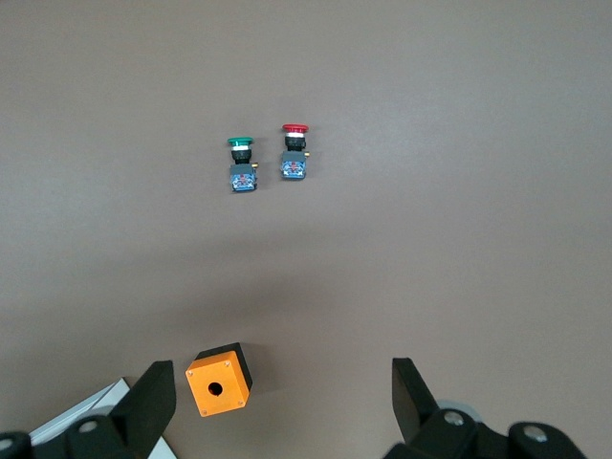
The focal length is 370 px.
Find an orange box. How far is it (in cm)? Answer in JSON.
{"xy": [220, 380], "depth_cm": 54.9}
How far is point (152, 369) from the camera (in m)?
0.14
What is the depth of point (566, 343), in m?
0.58
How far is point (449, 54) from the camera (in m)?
0.53
